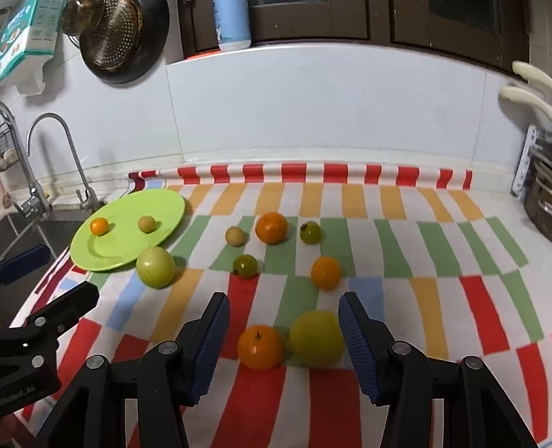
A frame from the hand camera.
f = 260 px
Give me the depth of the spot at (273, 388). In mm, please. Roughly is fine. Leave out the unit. 186
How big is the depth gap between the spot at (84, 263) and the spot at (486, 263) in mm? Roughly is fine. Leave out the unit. 45
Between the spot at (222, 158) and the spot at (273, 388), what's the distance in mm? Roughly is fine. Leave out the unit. 418
